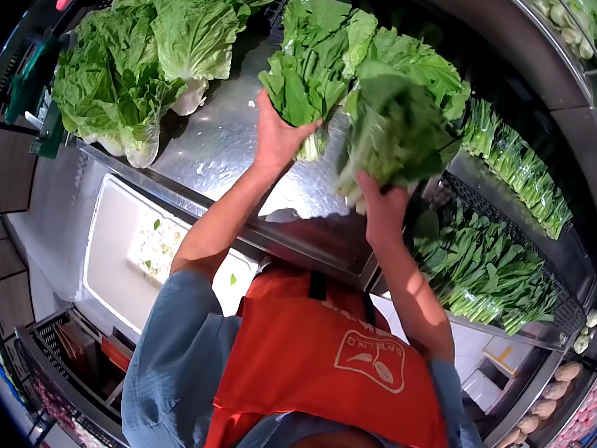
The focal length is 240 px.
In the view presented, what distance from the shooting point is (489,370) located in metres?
1.76

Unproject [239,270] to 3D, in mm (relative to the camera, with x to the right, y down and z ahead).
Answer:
(-153, 118, 590)

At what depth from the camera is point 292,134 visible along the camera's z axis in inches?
13.31

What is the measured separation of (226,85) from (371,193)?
0.41 meters

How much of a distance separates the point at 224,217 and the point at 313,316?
0.19 metres

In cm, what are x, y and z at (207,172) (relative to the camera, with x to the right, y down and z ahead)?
(-19.5, -10.9, 47.4)

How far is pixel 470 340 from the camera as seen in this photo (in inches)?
65.32

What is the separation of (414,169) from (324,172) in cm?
21.2

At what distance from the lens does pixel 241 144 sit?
463 mm

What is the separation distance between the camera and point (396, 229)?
31.8 cm

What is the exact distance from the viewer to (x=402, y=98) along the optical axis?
0.23m

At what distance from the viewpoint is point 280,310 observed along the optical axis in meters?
0.26

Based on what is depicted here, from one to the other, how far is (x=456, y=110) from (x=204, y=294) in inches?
18.41

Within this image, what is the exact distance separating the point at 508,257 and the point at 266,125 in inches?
21.12

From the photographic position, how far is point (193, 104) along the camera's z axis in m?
0.40

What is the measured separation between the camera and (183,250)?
33.1 cm

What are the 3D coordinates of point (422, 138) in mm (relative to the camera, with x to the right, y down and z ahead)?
(151, -107, 251)

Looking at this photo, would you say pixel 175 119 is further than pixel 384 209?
Yes

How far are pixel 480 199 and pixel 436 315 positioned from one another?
1.078ft
